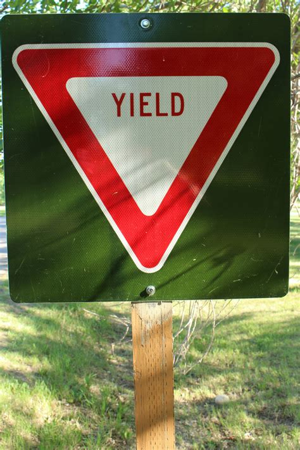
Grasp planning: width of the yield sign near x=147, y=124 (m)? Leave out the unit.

0.5

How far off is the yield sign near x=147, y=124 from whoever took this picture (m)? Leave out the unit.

1.6

